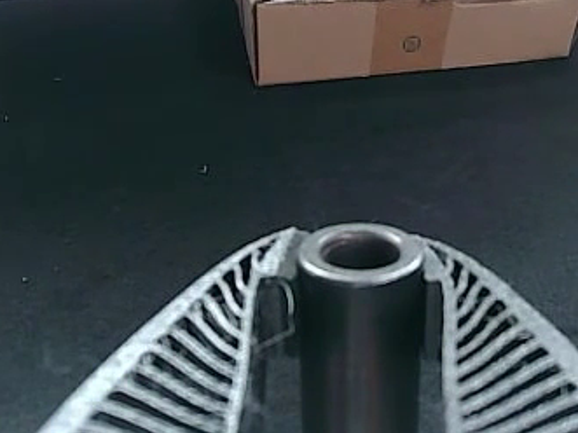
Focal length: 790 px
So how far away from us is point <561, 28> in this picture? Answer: 41.5 cm
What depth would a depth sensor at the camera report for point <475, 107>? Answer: 40.2 cm
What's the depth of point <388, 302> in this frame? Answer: 11.5 cm
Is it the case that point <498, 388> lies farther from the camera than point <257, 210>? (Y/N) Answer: N
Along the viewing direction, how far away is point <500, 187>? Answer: 36.0 cm
